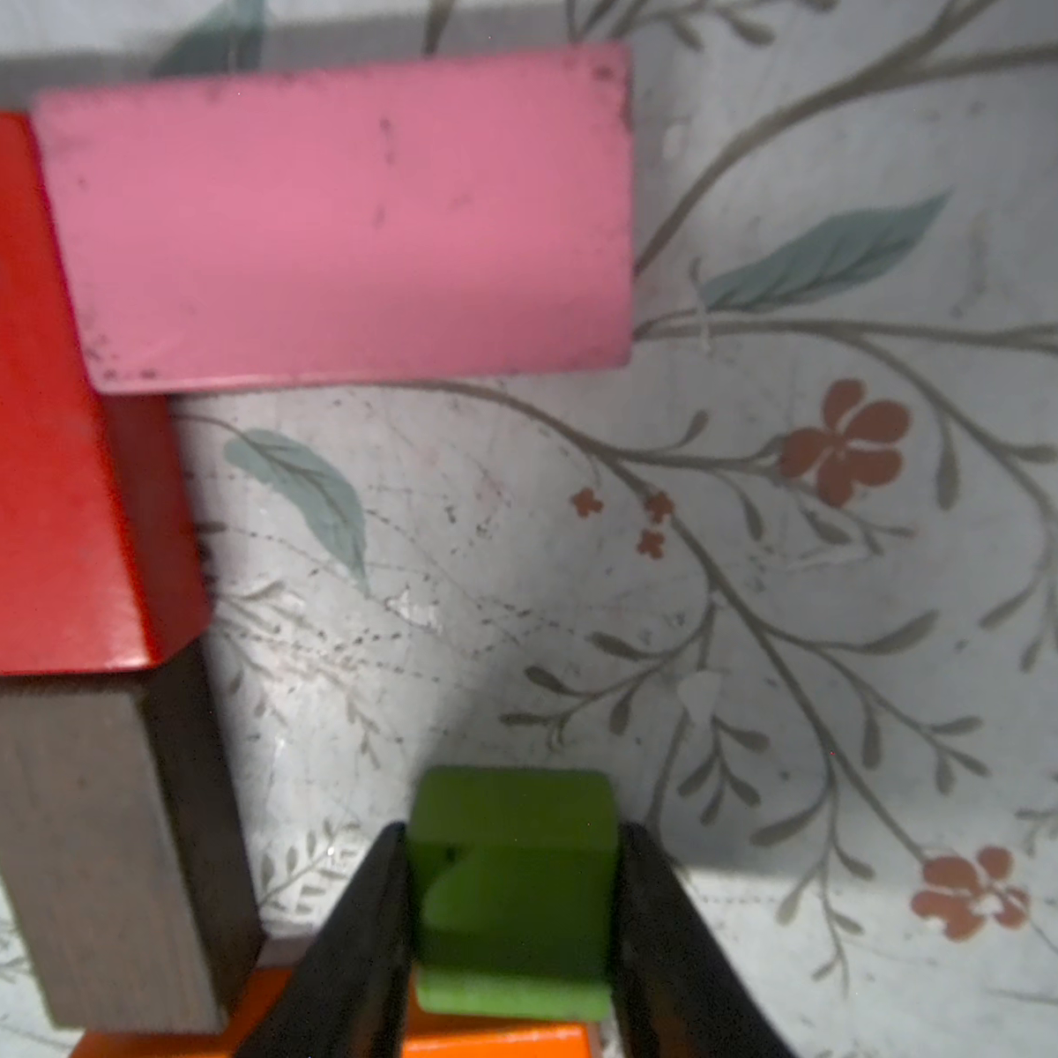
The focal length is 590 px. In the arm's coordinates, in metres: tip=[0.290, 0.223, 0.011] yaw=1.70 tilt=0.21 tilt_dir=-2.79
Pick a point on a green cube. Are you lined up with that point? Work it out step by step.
Green cube: at (513, 885)
Where the gripper would land: (524, 857)
Gap right in the picture ≈ -0.001 m
Gap up in the picture ≈ 0.006 m (as if seen from straight overhead; perspective puts the point's pixel below the landing spot)
Picture right, in the arm's axes = (cos(yaw), sin(yaw)) = (cos(1.70), sin(1.70)) = (-0.129, 0.992)
Picture up, in the arm's axes = (-sin(yaw), cos(yaw)) = (-0.992, -0.129)
Move = gap right × picture right + gap up × picture up = -0.001 × (-0.129, 0.992) + 0.006 × (-0.992, -0.129) = (-0.006, -0.002) m
Goal = tip + move = (0.290, 0.223) + (-0.006, -0.002) = (0.284, 0.221) m
Length of the move = √((-0.006)² + (-0.002)²) = 0.006 m
Lined up (within 0.02 m)? 0.006 < 0.02, so yes
